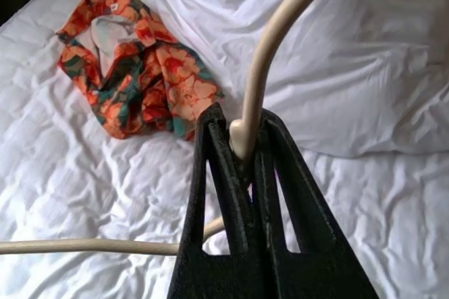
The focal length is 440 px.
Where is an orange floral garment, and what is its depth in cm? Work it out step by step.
Location: (154, 92)
Edge pixels: (93, 112), (170, 34)
Apparent span = sqrt((170 - 93)^2 + (112 - 34)^2) = 110 px
True span ≈ 22.8 cm
Distance from the camera = focal length * true span / apparent span = 440 * 22.8 / 110 = 91.2 cm
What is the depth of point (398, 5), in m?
0.833
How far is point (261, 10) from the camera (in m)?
0.819
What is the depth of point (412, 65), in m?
0.833
